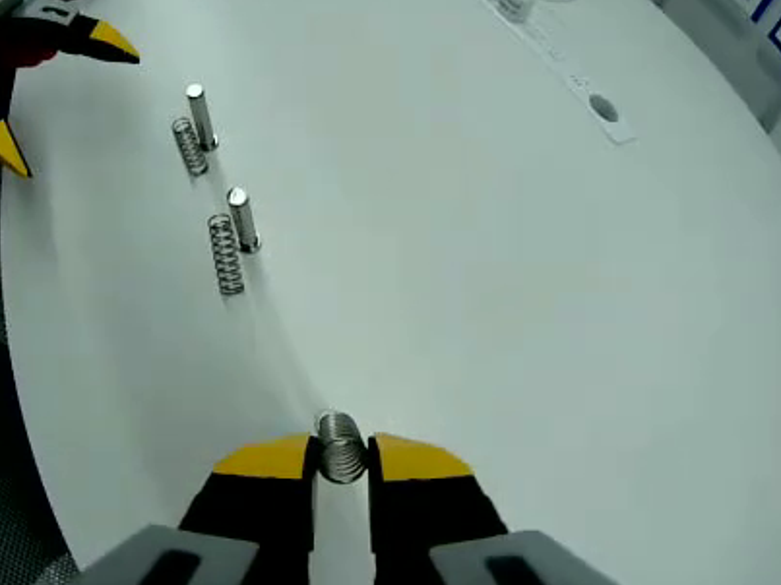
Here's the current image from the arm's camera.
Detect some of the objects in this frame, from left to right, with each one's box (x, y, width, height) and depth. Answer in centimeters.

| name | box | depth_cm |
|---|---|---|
| silver metal cylinder | [186, 83, 33, 68] | 28.3 |
| silver metal cylinder | [227, 186, 35, 68] | 21.0 |

